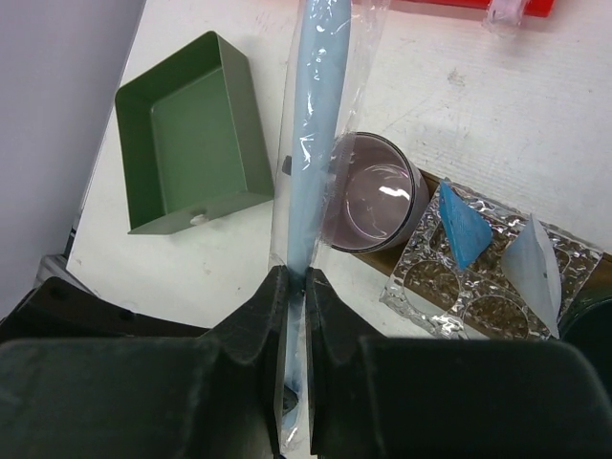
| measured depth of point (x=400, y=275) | 27 cm |
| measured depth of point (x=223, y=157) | 48 cm |
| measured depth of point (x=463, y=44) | 35 cm |
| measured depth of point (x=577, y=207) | 31 cm |
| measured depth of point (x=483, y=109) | 34 cm |
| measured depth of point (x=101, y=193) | 60 cm |
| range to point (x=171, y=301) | 52 cm |
